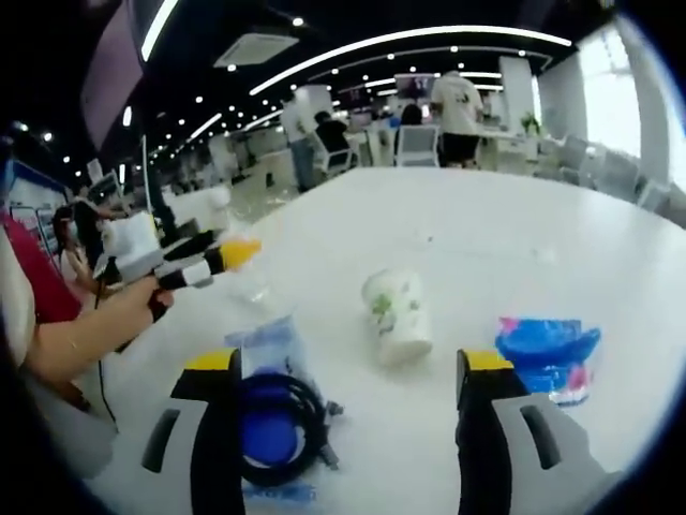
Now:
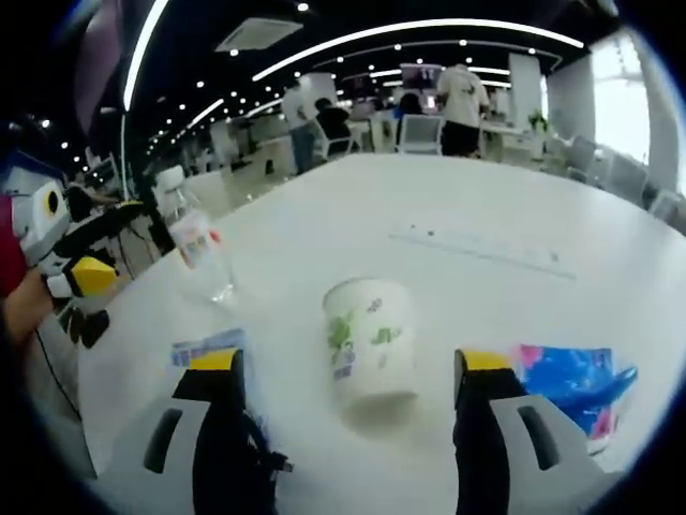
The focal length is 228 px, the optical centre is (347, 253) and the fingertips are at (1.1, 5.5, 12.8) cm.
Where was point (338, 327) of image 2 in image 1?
[381, 300]
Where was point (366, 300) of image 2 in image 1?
[399, 283]
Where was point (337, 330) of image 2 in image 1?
[381, 303]
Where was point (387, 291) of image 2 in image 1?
[411, 277]
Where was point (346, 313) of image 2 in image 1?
[387, 291]
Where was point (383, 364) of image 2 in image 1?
[415, 323]
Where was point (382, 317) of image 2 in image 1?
[411, 293]
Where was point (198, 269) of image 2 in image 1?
[239, 275]
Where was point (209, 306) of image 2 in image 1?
[251, 304]
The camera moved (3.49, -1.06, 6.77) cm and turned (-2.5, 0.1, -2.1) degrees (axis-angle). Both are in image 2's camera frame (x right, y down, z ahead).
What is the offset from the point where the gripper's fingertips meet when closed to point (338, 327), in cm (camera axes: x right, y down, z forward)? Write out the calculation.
Same point in image 1: (381, 300)
Lens distortion: small
With the camera's turn undone = (381, 300) rotated by (2.5, -0.1, 2.1) degrees = (379, 291)
Parallax in x = 379 - 338 = 41 px
Pixels from centre = 379 - 347 = 32 px
Depth = (focal length * move right - pixels from centre * move ahead) / parallax = (228 * 3.49 - 32 * 6.77) / 41 = (795.72 - 216.64) / 41 = 579.08 / 41 = 14.1 cm
Right of the camera ~ -0.6 cm
Down from the camera ~ 4.8 cm
From the fingertips = (right, down, depth) - fingertips = (-0.6, 4.8, 14.1) - (1.1, 5.5, 12.8) = (-1.7, -0.7, 1.3) cm
Would closing now pinch that exact spot? maybe
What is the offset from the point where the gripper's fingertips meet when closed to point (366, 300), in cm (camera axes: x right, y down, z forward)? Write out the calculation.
Same point in image 1: (399, 283)
Lens distortion: small
With the camera's turn undone = (399, 283) rotated by (2.5, -0.1, 2.1) degrees = (397, 275)
Parallax in x = 397 - 366 = 31 px
Pixels from centre = 397 - 347 = 50 px
Depth = (focal length * move right - pixels from centre * move ahead) / parallax = (228 * 3.49 - 50 * 6.77) / 31 = (795.72 - 338.5) / 31 = 457.22 / 31 = 14.7 cm
Right of the camera = (x - centre x) * depth / focal length = (366 - 347) * 14.7 / 228 = 1.2 cm
Down from the camera = (y - centre y) * depth / focal length = (300 - 253) * 14.7 / 228 = 3.0 cm
From the fingertips = (right, down, depth) - fingertips = (1.2, 3.0, 14.7) - (1.1, 5.5, 12.8) = (0.1, -2.5, 1.9) cm
Would closing now pinch that exact spot? no
